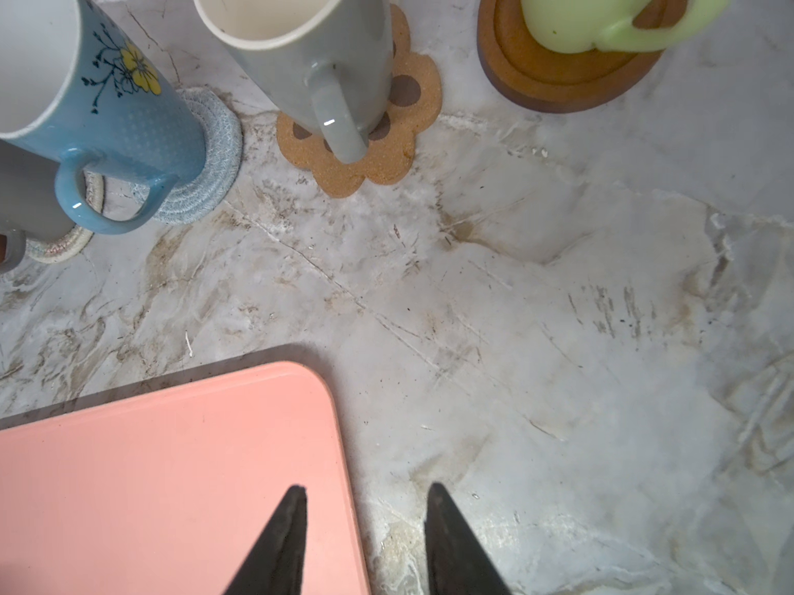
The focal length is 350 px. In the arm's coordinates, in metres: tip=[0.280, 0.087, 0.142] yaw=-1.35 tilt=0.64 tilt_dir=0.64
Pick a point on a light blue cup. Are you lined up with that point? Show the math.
Light blue cup: at (66, 91)
Going straight down, the gripper lands at: (423, 413)
Offset right in the picture ≈ -0.152 m
Offset up in the picture ≈ 0.154 m
Picture right, in the arm's axes = (cos(yaw), sin(yaw)) = (cos(-1.35), sin(-1.35)) = (0.219, -0.976)
Picture up, in the arm's axes = (-sin(yaw), cos(yaw)) = (0.976, 0.219)
Move = offset right × picture right + offset up × picture up = -0.152 × (0.219, -0.976) + 0.154 × (0.976, 0.219) = (0.117, 0.182) m
New position = tip + move = (0.280, 0.087) + (0.117, 0.182) = (0.397, 0.269) m
Length of the move = √(0.117² + 0.182²) = 0.216 m
Lined up (within 0.02 m)? 0.216 ≥ 0.02, so no
